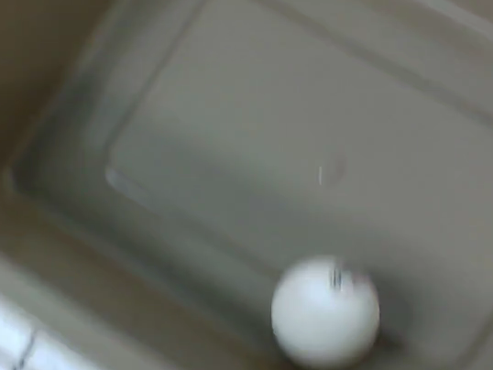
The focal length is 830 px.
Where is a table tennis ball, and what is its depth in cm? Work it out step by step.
Position in the image: (324, 310)
Edges: (325, 256), (325, 368)
Size in the image = 368 - 256 = 112 px
Actual size ≈ 4.2 cm
Distance from the camera = focal length · actual size / size in the image = 830 · 4.2 / 112 = 31.1 cm
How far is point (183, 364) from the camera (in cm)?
26.8
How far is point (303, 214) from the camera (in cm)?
34.0
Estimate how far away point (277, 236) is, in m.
0.34
